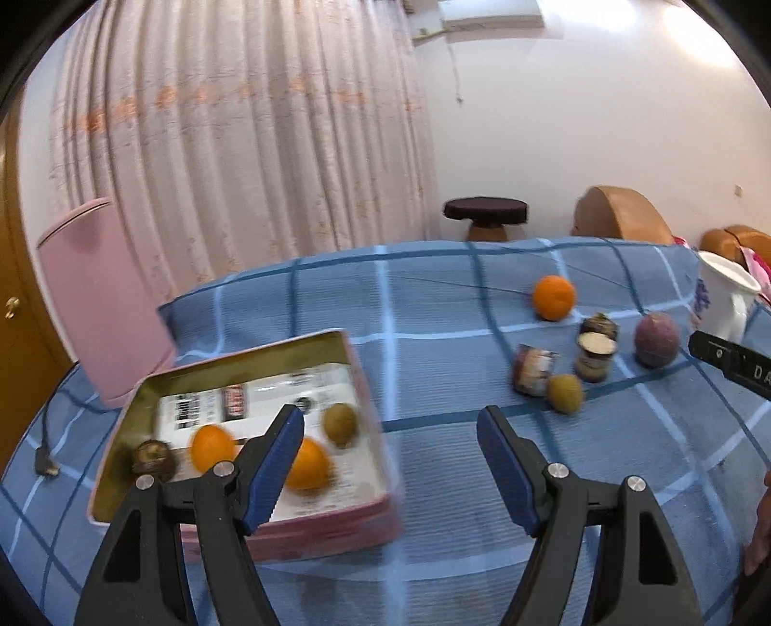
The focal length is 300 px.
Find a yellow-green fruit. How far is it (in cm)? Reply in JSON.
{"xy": [340, 424], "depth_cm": 18.2}
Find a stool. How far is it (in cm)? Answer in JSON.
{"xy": [485, 215], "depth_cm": 180.5}
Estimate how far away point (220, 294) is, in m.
0.330
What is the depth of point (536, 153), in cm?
183.6
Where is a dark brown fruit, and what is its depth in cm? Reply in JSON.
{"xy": [153, 459], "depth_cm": 15.1}
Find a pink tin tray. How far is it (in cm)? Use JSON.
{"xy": [270, 359], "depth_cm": 22.9}
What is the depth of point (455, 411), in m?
0.204
